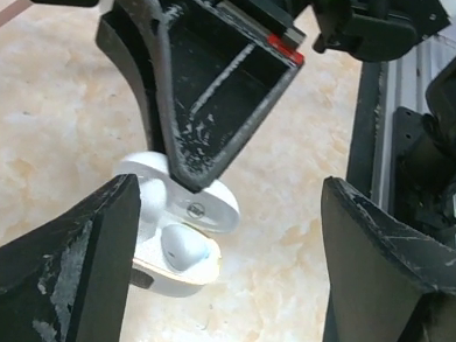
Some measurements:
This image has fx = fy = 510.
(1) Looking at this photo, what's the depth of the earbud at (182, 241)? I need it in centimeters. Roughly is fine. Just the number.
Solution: 19
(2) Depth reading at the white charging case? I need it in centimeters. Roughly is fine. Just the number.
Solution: 20
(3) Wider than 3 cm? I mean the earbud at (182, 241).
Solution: no
